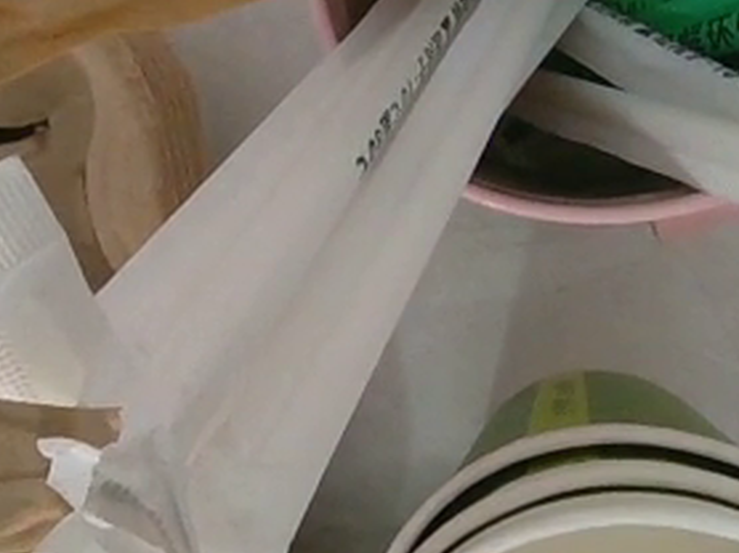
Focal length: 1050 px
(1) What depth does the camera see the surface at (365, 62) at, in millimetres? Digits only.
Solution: 160
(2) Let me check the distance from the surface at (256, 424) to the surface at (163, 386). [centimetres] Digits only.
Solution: 1.1
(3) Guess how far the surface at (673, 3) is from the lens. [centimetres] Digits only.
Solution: 18.4
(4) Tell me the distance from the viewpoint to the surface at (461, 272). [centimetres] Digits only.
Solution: 28.6
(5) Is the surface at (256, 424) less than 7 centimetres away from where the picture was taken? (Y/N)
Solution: N
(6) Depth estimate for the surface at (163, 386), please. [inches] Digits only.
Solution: 4.2
